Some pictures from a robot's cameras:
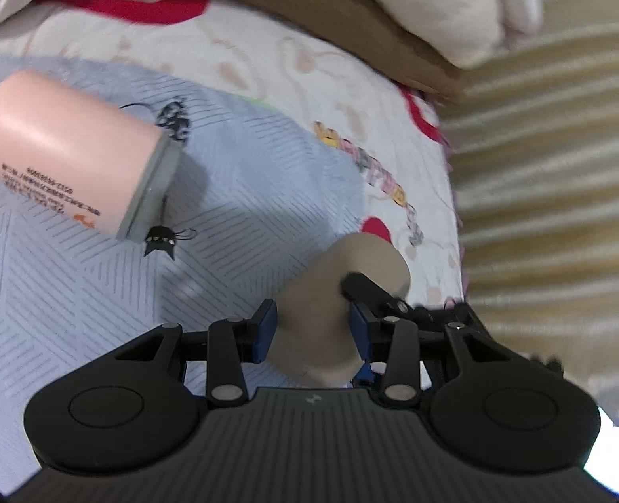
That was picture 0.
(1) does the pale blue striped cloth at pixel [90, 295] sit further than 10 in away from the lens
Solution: No.
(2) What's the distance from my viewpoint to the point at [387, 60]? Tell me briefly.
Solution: Maybe 14.6 in.
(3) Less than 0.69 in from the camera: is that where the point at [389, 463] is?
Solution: No.
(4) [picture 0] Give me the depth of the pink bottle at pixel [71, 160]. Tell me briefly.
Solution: It's 3.4 in away.
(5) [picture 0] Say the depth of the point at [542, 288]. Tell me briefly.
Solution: It's 23.3 in away.
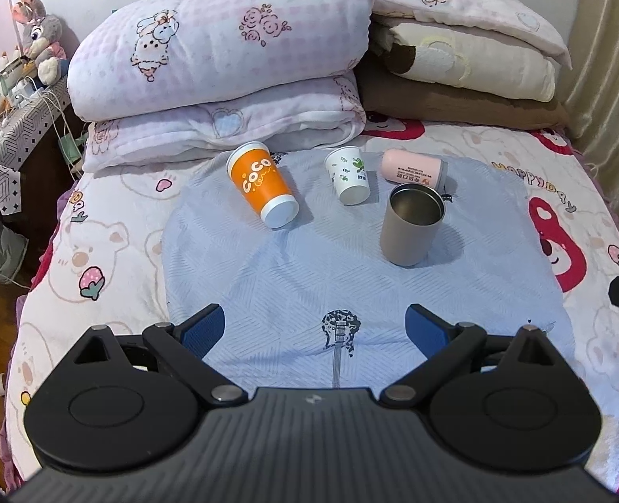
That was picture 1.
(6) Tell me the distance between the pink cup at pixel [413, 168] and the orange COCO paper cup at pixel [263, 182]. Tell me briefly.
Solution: I get 9.8 in.
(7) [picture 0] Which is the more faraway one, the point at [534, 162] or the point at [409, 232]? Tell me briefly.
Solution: The point at [534, 162] sits farther back.
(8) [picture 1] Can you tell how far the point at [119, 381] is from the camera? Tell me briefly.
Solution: It's roughly 2.3 in from the lens.
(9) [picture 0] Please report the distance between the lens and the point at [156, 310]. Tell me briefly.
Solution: 6.2 in or so.
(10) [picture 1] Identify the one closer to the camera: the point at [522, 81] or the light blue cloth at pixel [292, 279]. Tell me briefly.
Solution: Looks like the light blue cloth at pixel [292, 279].
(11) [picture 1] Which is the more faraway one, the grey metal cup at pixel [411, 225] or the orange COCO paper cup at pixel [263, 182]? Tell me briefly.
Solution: The orange COCO paper cup, it's more distant.
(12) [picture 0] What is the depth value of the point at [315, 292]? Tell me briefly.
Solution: Roughly 6.6 in from the viewpoint.
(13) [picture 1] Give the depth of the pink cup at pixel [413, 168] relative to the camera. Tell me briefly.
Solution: Looks like 18.2 in.
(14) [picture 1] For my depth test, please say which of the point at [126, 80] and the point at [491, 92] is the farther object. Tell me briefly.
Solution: The point at [491, 92] is the farther one.
